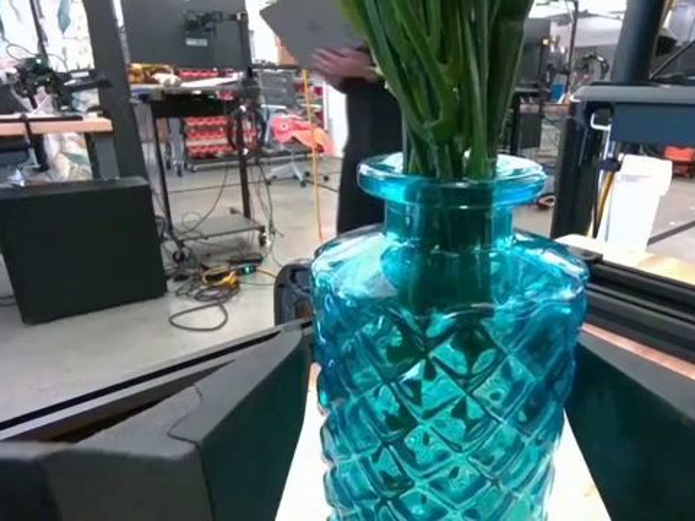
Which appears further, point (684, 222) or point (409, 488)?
point (684, 222)

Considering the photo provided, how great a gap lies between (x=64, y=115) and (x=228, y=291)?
113.5cm

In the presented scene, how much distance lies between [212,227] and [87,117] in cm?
98.1

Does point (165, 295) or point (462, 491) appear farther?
point (165, 295)

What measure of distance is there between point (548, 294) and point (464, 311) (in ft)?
0.05

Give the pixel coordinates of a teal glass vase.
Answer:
(445, 363)

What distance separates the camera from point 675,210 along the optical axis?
11.960 feet

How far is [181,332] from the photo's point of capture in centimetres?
207.0

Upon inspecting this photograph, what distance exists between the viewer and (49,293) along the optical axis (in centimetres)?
214.4

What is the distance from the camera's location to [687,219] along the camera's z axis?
11.218 ft

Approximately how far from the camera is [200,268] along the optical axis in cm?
273.5

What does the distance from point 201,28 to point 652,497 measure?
9.975ft

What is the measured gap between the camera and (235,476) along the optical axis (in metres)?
0.07

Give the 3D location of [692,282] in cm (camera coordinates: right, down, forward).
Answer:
(26.5, 1.7, 33.5)

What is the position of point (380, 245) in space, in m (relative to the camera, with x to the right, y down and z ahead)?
(0.007, -0.003, 0.091)

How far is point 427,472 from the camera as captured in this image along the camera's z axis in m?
0.09

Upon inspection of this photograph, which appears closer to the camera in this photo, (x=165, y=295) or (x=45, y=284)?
(x=45, y=284)

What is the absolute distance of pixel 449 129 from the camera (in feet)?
0.26
